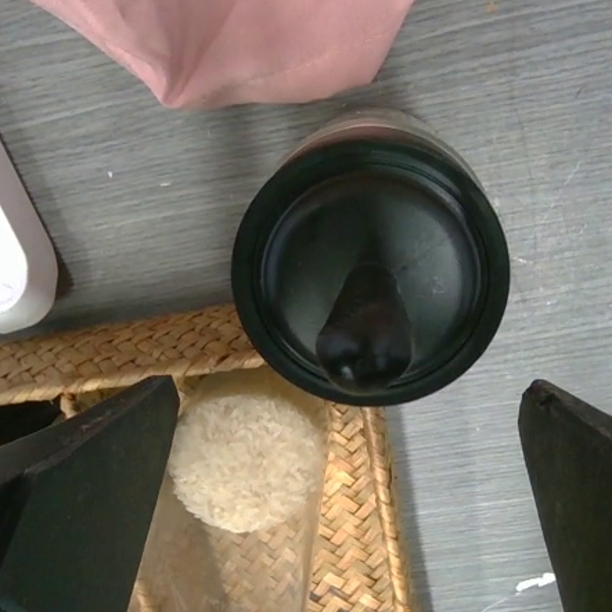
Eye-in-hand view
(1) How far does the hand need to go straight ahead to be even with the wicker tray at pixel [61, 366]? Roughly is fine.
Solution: about 4 cm
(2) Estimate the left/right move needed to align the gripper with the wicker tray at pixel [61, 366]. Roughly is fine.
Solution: left 10 cm
